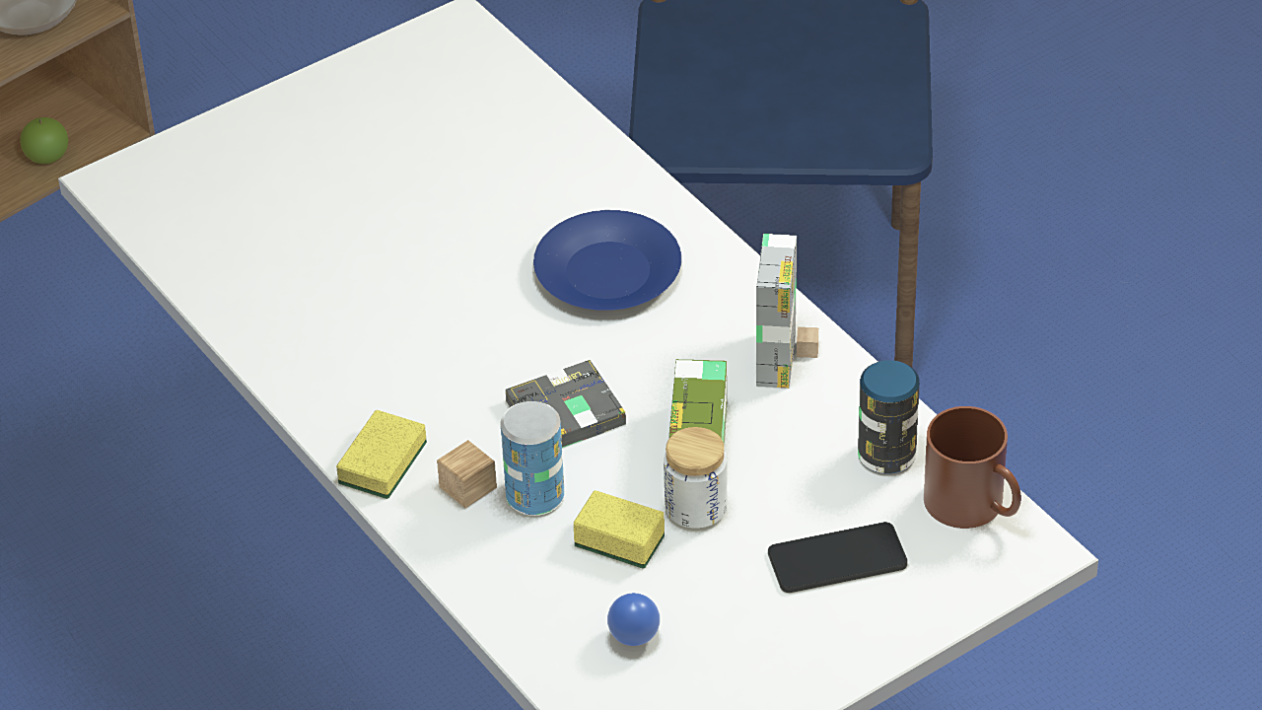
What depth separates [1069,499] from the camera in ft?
15.972

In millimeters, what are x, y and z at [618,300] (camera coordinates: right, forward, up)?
(-15, 3902, 65)

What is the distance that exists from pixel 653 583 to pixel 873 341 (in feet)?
5.225

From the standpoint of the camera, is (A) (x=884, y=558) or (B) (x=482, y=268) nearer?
(A) (x=884, y=558)

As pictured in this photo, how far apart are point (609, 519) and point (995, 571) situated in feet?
1.394

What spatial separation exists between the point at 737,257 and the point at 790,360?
227 millimetres

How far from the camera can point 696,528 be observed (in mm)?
3639

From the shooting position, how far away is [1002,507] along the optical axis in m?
3.617

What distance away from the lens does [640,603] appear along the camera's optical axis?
349.5 centimetres

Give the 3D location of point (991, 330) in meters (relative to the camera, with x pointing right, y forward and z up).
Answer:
(0.562, 5.130, 0.038)

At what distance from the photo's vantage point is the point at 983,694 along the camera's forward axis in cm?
460.6

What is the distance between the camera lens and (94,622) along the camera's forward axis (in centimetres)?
474.6

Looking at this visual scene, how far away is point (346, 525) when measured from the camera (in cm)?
487.0

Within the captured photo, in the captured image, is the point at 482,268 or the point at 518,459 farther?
the point at 482,268

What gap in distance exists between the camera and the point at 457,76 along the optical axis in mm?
4222

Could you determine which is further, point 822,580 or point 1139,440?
point 1139,440

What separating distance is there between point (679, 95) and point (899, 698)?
946mm
